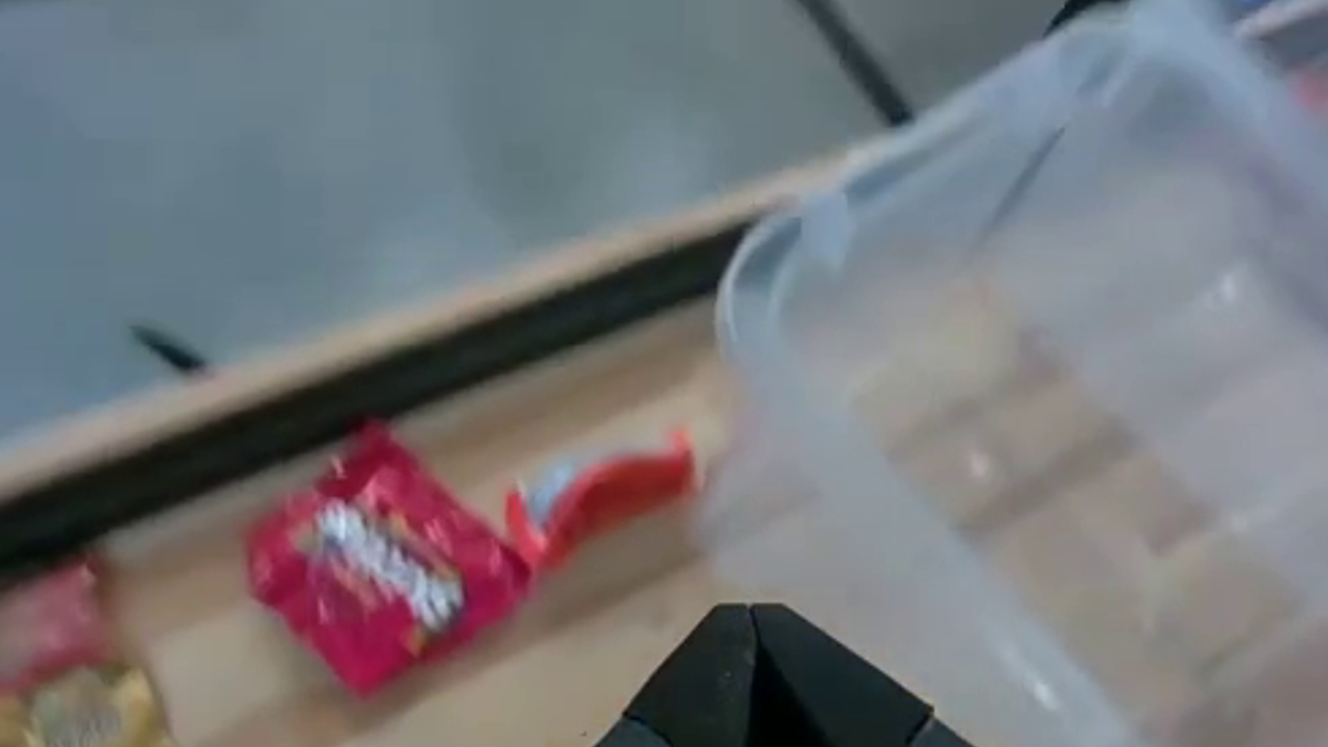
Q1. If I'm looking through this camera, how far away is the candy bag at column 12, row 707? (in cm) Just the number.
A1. 26

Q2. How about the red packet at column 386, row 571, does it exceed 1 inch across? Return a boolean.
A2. true

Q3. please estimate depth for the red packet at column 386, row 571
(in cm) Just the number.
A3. 29

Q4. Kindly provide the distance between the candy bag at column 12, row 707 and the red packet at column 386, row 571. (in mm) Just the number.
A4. 113

